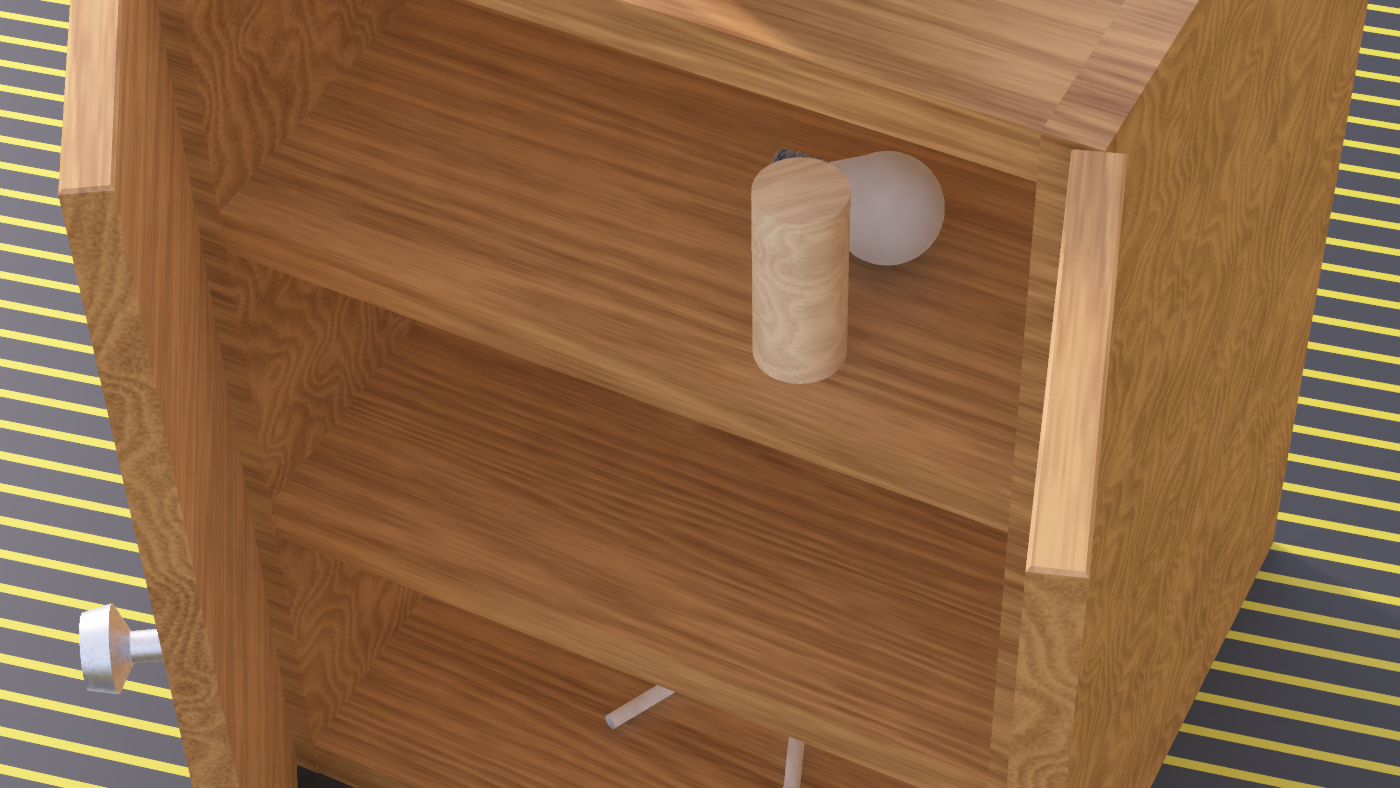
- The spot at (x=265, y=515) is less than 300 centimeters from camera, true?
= yes
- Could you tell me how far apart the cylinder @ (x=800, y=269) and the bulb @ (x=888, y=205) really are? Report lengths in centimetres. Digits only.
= 5.5
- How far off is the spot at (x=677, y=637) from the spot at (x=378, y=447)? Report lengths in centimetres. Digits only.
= 13.6
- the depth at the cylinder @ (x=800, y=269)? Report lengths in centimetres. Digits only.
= 87.7
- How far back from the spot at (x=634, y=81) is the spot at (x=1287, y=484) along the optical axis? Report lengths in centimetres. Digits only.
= 26.2
